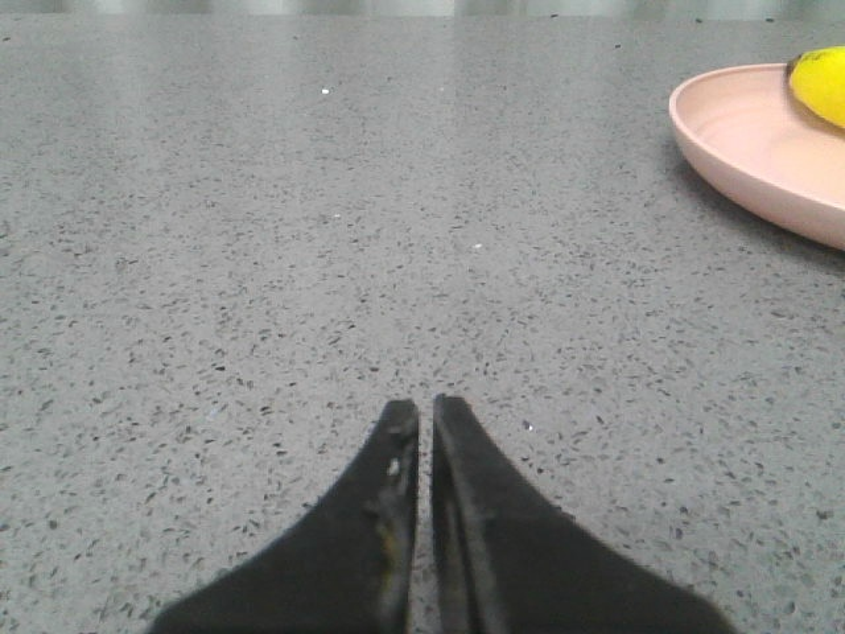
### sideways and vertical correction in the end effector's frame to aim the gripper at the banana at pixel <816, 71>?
Right by 207 mm, up by 59 mm.

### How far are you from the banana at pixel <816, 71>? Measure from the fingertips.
335 mm.

